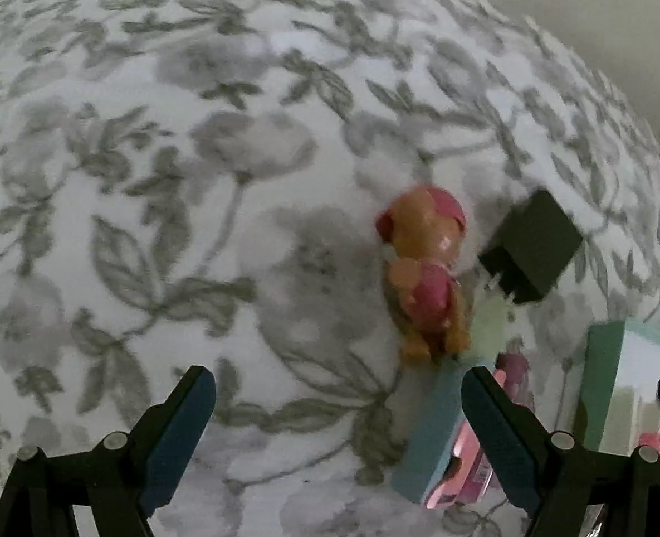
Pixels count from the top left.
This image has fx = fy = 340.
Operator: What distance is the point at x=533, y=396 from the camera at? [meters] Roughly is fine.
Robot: Approx. 0.15 m.
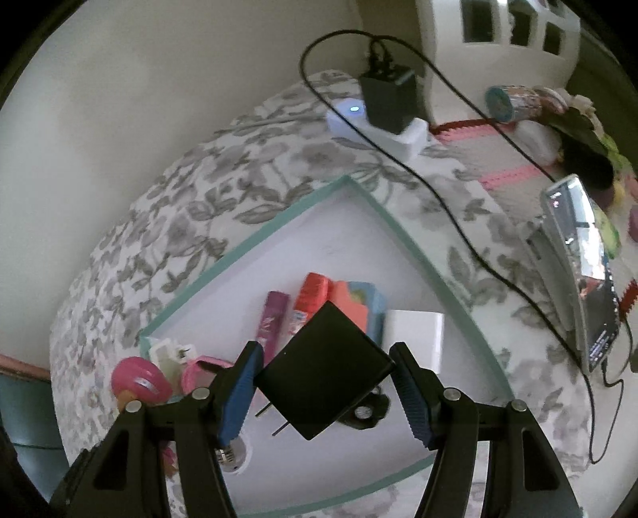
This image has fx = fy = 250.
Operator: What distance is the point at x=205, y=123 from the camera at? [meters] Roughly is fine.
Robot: Approx. 0.36 m.
